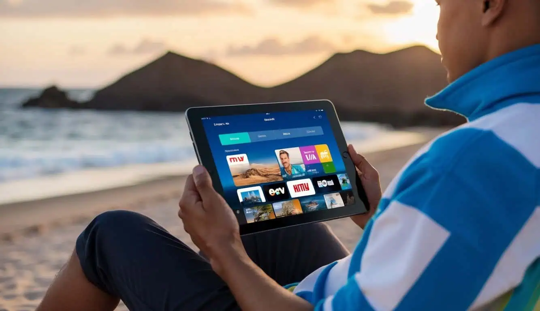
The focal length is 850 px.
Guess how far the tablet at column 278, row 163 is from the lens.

1232 millimetres

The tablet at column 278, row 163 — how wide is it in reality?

280 millimetres

